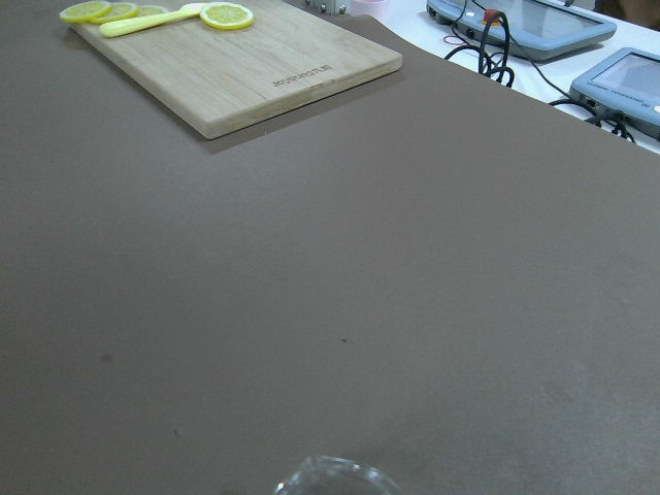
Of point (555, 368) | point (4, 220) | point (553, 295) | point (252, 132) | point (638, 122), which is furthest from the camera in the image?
point (638, 122)

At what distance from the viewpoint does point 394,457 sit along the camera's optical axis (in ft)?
0.72

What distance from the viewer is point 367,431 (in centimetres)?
22.7

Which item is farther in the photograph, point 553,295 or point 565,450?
point 553,295

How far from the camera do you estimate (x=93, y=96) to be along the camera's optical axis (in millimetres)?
452

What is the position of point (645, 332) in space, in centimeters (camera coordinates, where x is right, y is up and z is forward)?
(18.2, -5.0, 27.6)

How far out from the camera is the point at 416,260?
311mm

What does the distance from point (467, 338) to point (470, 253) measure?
0.07 m

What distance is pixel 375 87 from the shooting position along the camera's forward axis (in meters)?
0.49

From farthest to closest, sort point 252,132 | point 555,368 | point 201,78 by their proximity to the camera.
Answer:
point 201,78 > point 252,132 > point 555,368

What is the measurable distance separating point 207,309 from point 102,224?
0.11 meters

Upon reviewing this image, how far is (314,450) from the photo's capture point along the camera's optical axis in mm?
219

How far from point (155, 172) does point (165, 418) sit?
206mm

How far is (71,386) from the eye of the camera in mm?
237

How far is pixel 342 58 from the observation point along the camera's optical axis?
1.627ft

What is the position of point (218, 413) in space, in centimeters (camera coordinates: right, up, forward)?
(-5.5, -8.1, 23.0)

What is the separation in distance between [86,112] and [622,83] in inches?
28.01

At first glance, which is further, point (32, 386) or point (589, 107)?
point (589, 107)

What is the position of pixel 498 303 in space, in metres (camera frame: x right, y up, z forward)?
(0.101, -0.035, 0.287)

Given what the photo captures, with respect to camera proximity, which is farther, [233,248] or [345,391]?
[233,248]

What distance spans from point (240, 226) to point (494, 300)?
0.565ft

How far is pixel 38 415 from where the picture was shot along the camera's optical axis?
0.740 feet

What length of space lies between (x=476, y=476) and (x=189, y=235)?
22.1 centimetres
